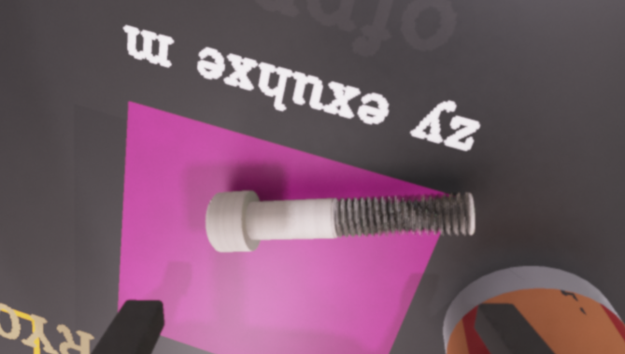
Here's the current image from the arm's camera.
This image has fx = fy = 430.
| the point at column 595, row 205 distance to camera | 16.2 cm. |
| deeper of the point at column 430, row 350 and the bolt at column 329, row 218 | The point at column 430, row 350. |
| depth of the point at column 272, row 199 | 18.6 cm. |
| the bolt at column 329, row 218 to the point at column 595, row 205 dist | 9.9 cm. |
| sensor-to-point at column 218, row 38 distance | 16.4 cm. |
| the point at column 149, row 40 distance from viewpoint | 16.9 cm. |
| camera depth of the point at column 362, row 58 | 15.7 cm. |
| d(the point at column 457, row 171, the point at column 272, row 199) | 7.6 cm. |
